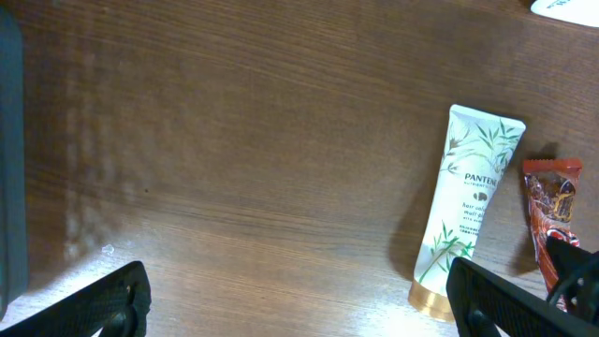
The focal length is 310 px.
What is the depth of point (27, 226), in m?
0.335
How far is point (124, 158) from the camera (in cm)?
32.1
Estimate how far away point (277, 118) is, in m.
0.313
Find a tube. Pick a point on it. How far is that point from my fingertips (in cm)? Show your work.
Where the fingertips would meet: pixel (297, 276), depth: about 9.5 cm
Tube: pixel (483, 134), depth: about 29.7 cm
Ahead = object depth - fingertip depth = 29.7 - 9.5 = 20.2 cm
Right of the fingertips: about 18.0 cm
Down from the fingertips: about -6.8 cm
Total distance = sqrt(ahead^2 + right^2 + down^2) = sqrt(20.2^2 + 18.0^2 + (-6.8)^2) = 27.9 cm
